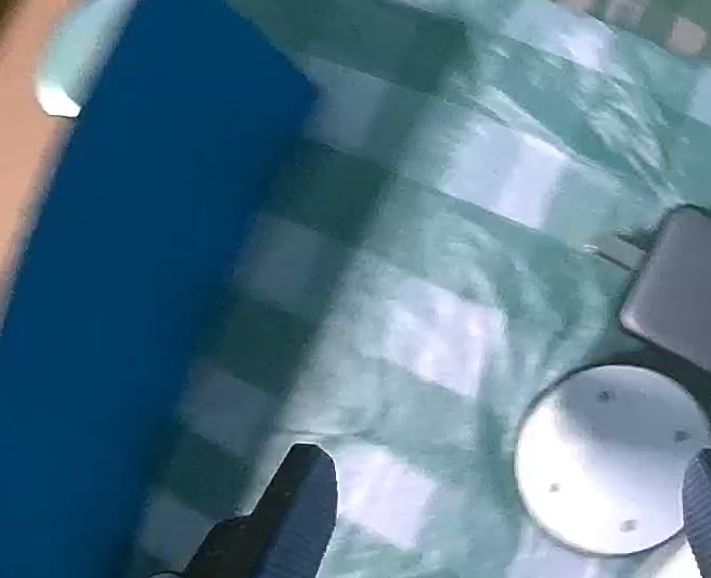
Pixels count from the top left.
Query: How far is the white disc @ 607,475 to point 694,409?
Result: Approximately 3.1 centimetres
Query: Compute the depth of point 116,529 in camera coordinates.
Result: Approximately 24.0 centimetres
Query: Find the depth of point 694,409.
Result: Approximately 16.6 centimetres
